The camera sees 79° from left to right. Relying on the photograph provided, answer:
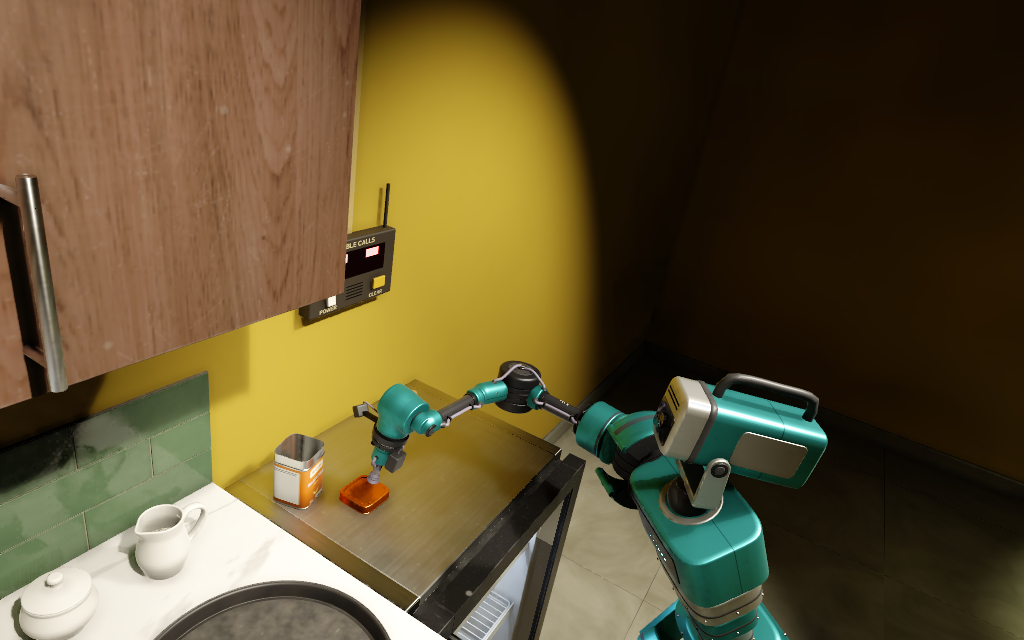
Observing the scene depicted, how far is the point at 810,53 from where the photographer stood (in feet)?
10.516

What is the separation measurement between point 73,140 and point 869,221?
3616 millimetres

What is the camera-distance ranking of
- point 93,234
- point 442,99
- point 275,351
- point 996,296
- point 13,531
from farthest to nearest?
point 996,296
point 442,99
point 275,351
point 13,531
point 93,234

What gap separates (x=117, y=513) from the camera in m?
1.001

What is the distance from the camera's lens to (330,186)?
2.339ft

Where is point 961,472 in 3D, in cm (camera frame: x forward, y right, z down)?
(338.9, 246.6, 83.7)

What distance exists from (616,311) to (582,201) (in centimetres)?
106.6

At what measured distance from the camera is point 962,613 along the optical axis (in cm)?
245.6

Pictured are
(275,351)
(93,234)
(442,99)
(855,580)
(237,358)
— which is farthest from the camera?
(855,580)

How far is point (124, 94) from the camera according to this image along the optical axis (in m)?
0.488

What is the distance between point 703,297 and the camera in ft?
12.612

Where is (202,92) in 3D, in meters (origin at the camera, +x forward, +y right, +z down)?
(0.542, -0.272, -0.200)

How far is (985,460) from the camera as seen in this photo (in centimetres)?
332.8

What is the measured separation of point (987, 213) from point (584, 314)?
2.075 metres

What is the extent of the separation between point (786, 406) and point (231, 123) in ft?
2.769

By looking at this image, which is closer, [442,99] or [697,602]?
[697,602]

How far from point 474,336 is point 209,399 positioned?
92.5cm

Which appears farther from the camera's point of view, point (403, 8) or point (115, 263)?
point (403, 8)

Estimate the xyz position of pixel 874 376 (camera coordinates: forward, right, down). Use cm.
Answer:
(348.4, 204.5, 31.9)

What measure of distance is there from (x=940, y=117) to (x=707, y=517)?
3.016m

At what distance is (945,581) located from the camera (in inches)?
102.74

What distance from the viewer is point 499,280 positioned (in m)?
1.931

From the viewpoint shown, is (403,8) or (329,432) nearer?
(403,8)
